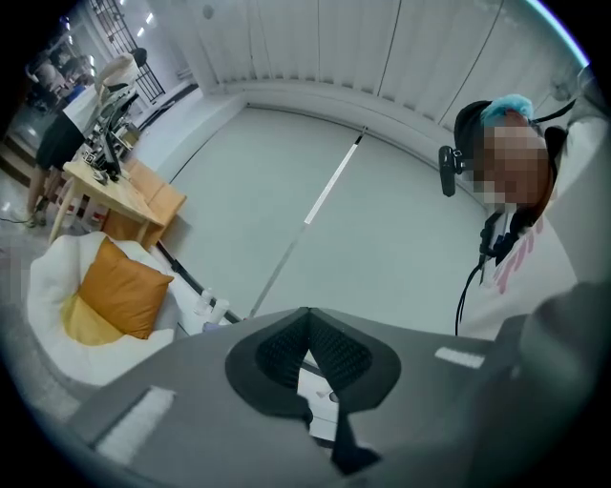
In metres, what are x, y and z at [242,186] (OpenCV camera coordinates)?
(-0.535, -0.459, 1.124)

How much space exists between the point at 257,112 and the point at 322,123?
36.16 inches

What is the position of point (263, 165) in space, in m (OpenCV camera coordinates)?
(-0.375, -0.670, 1.174)

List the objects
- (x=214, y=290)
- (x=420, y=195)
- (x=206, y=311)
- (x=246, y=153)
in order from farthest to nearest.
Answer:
(x=246, y=153) > (x=420, y=195) > (x=214, y=290) > (x=206, y=311)

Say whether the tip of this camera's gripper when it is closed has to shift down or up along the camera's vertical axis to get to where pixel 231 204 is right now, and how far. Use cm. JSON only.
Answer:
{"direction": "up", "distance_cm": 34.7}

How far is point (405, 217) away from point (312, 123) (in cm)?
134.9

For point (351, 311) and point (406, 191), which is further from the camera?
point (406, 191)

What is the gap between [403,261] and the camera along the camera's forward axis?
89.4cm

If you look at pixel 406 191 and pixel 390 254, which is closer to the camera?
pixel 390 254

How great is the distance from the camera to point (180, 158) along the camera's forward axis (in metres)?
1.238

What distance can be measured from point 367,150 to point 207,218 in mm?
1559

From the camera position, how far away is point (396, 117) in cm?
102.3

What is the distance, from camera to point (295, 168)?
1.141 meters

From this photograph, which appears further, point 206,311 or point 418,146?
point 418,146

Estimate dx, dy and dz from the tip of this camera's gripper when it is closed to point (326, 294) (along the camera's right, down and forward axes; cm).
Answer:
(12.2, 28.4, 75.6)

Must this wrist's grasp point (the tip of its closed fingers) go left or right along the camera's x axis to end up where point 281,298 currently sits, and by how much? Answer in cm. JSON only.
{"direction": "left", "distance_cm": 16.7}

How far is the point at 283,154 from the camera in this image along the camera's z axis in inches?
47.06

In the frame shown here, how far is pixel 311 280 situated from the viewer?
0.893 metres

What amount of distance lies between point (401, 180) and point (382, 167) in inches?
8.08

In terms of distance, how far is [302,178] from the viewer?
43.58 inches

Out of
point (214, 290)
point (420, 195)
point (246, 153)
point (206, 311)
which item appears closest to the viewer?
point (206, 311)

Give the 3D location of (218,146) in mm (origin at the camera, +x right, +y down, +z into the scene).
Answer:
(-1003, -1076, 1322)

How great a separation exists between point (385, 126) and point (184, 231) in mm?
2162

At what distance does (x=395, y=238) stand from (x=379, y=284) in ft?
1.152

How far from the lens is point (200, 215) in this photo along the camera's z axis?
3.547ft

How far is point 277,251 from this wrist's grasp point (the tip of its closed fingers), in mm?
872

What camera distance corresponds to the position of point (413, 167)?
1115 mm
